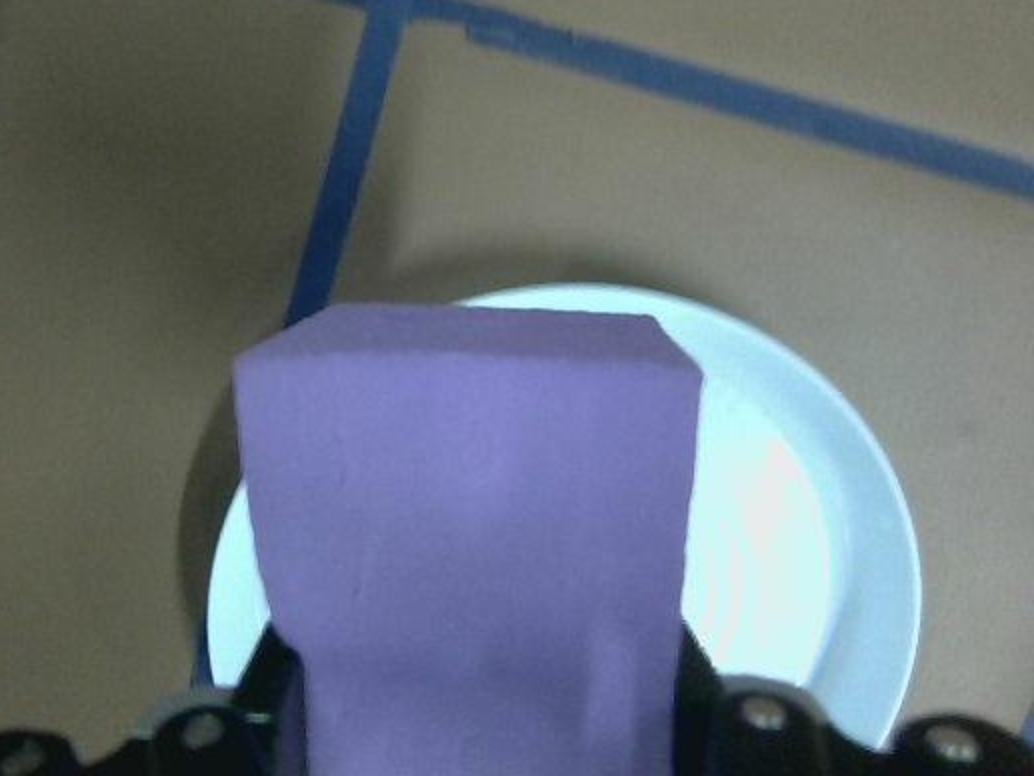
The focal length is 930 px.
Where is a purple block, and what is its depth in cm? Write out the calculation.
Pixel: (467, 475)
Endpoints: (257, 540), (685, 540)
Size in pixels = 685 − 257 = 428 px
Actual size ≈ 5.5 cm
Depth = focal length × actual size / size in pixels = 930 × 5.5 / 428 = 12.0 cm
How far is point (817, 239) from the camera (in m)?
0.248
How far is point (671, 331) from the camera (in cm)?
24.2
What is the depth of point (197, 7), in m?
0.237
